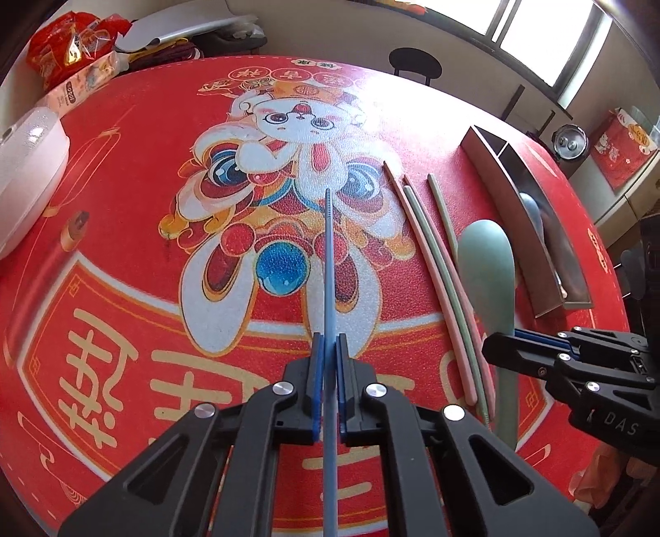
1. Is the spot at x=449, y=464 nearer than 5 inches to the camera or not? (Y/N)
Y
2. is the spot at x=147, y=422 nearer to camera compared to the spot at x=402, y=283
(Y/N)
Y
3. Tell me the depth offset from the spot at x=242, y=379 to the spot at x=293, y=262.
1.6 inches
4. Say which is more distant from the camera: the spot at x=308, y=374 or the spot at x=443, y=374.
The spot at x=443, y=374
5. How much distance lies between the spot at x=443, y=374 and the spot at x=147, y=422, point to point?
7.4 inches
